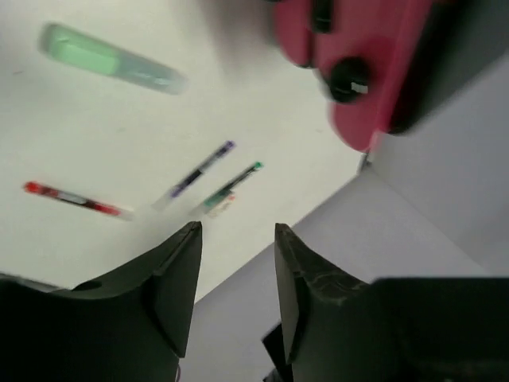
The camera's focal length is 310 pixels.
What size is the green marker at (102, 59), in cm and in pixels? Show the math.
Physical size ~ 12.9 cm
Endpoints: (41, 35), (182, 91)
Apparent size = sqrt((182 - 41)**2 + (91 - 35)**2) = 152 px
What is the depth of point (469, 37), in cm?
18.9
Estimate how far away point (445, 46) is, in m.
0.19
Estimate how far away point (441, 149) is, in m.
0.70
